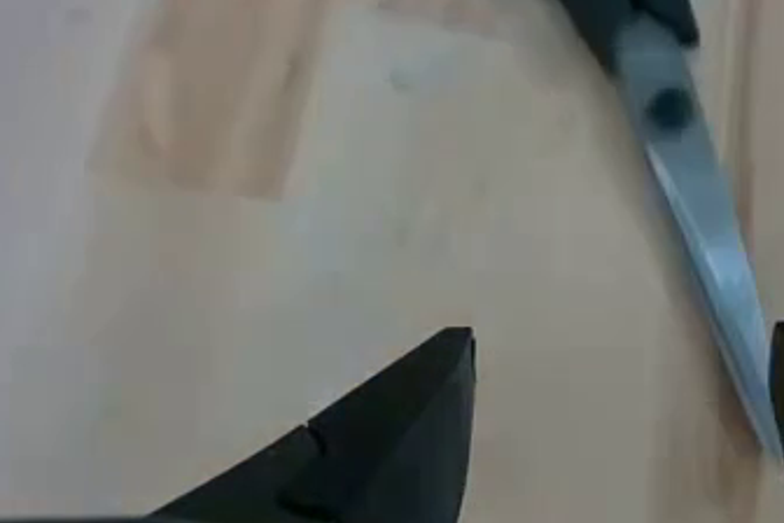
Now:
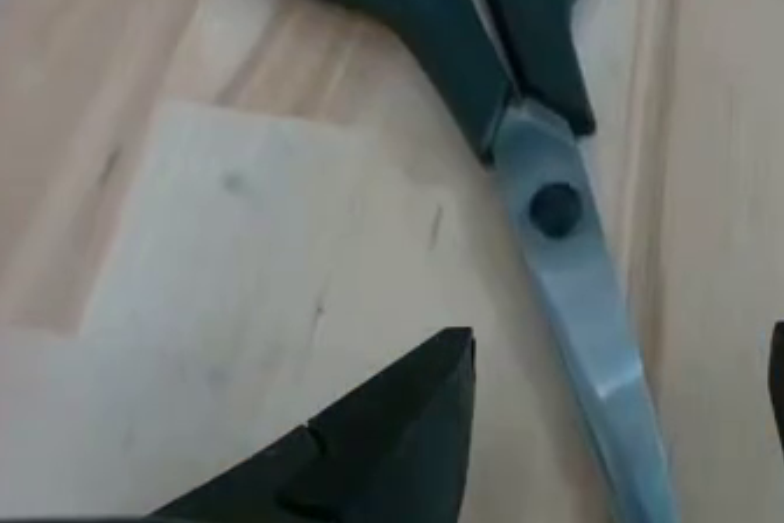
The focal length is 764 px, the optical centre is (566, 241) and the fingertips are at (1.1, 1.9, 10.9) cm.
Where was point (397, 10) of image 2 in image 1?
out of view
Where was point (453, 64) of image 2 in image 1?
out of view
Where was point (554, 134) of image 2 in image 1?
[665, 48]
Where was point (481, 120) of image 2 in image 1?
[604, 35]
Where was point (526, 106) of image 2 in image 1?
[640, 22]
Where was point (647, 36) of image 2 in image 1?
out of view
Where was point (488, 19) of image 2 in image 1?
out of view
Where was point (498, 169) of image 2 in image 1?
[619, 77]
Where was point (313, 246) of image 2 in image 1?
[469, 136]
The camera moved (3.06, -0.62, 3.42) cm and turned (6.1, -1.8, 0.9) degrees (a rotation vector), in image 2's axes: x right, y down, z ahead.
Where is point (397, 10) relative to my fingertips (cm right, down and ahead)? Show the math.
Match in image 1: out of view, so can't triangulate
Depth ≈ 15.1 cm
Right of the camera = (x − centre x) × depth / focal length = (397 − 566) × 15.1 / 764 = -3.3 cm
Down from the camera = (y − centre y) × depth / focal length = (10 − 241) × 15.1 / 764 = -4.6 cm
From the fingertips = (right, down, depth) − fingertips = (-3.3, -4.6, 15.1) − (1.1, 1.9, 10.9) = (-4.4, -6.5, 4.2) cm
Between the fingers? no
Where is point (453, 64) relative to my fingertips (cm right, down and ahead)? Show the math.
Match in image 1: out of view, so can't triangulate
Depth ≈ 14.9 cm
Right of the camera = (x − centre x) × depth / focal length = (453 − 566) × 14.9 / 764 = -2.2 cm
Down from the camera = (y − centre y) × depth / focal length = (64 − 241) × 14.9 / 764 = -3.5 cm
From the fingertips = (right, down, depth) − fingertips = (-2.2, -3.5, 14.9) − (1.1, 1.9, 10.9) = (-3.3, -5.4, 4.0) cm
Between the fingers? no
